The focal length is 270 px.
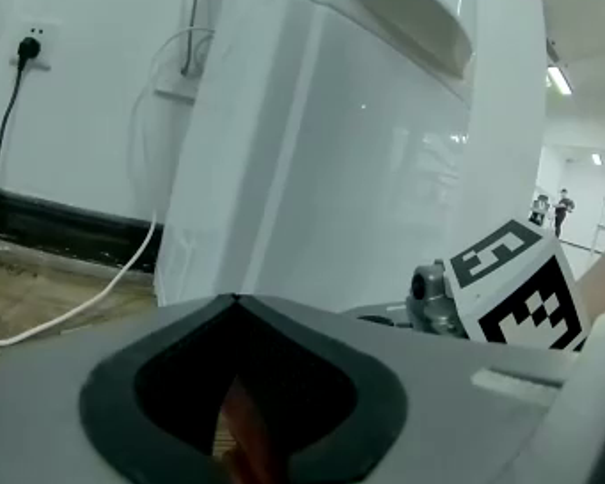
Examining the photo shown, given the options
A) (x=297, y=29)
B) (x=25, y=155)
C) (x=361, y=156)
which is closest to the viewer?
(x=297, y=29)

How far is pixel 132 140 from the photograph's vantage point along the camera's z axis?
1.195 ft

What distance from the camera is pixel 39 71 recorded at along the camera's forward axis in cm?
24.0

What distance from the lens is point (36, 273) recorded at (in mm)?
310

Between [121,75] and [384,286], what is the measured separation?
49.0cm

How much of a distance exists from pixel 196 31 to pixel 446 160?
1.422 feet

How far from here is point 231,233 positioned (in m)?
0.191

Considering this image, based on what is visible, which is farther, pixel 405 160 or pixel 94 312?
pixel 94 312

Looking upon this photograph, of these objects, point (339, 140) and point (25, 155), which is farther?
point (25, 155)

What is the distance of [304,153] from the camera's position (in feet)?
0.630

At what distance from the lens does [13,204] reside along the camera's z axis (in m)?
0.298

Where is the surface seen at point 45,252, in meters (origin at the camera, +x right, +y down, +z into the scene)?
(-0.442, 0.049, 0.347)

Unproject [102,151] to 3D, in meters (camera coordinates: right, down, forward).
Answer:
(-0.332, -0.138, 0.347)

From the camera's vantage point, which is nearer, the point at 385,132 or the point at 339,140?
the point at 339,140

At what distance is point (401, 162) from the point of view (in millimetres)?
254

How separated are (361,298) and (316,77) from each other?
20.9 centimetres

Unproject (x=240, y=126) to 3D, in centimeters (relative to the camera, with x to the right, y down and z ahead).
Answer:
(-4.5, -8.7, 18.6)

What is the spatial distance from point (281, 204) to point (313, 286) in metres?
0.082

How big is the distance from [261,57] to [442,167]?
23.9 centimetres

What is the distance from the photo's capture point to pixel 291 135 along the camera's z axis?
183 millimetres

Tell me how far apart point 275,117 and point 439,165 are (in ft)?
0.693

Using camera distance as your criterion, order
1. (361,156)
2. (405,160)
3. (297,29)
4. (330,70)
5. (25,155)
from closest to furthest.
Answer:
(297,29)
(330,70)
(361,156)
(405,160)
(25,155)

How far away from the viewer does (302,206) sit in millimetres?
207
